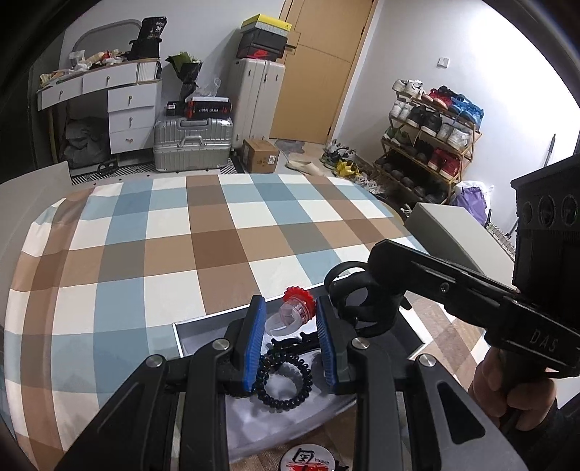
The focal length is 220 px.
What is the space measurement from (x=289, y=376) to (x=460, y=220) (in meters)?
0.58

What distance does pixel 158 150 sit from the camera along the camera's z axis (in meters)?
1.02

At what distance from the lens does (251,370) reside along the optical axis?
0.236 feet

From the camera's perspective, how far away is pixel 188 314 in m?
0.20

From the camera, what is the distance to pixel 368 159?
193.5 centimetres

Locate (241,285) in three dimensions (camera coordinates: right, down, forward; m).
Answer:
(-0.054, 0.041, 0.241)

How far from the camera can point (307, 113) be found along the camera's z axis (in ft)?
6.37

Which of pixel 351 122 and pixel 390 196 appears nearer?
pixel 390 196

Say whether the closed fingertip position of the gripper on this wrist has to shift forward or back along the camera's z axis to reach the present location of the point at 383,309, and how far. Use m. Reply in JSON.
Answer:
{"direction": "back", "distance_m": 0.018}

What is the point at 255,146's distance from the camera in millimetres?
1296

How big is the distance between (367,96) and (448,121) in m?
1.05

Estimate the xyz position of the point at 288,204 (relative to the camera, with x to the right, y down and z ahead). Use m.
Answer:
(-0.004, -0.076, 0.384)

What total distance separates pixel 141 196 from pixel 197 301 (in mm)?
229

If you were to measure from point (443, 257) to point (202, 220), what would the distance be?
1.508ft

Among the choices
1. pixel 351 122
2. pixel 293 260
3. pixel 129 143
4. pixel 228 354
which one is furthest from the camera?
pixel 351 122

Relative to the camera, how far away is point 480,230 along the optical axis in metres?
0.49

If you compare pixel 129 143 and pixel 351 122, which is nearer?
pixel 129 143

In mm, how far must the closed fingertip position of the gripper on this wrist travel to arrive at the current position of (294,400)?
96

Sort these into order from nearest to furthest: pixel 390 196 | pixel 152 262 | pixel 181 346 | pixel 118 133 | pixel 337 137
pixel 181 346, pixel 152 262, pixel 118 133, pixel 390 196, pixel 337 137

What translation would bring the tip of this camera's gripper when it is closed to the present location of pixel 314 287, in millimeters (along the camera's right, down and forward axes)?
(20, -2, 50)

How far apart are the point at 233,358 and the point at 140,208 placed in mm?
315

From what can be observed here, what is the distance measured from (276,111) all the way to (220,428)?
2219 mm

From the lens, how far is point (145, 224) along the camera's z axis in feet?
0.87

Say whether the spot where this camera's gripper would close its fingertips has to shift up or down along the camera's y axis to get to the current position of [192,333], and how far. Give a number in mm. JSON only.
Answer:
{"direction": "down", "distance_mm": 28}

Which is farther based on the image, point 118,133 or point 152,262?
point 118,133

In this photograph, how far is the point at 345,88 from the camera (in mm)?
1829

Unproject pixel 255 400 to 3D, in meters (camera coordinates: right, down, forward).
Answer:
(-0.029, 0.128, 0.153)
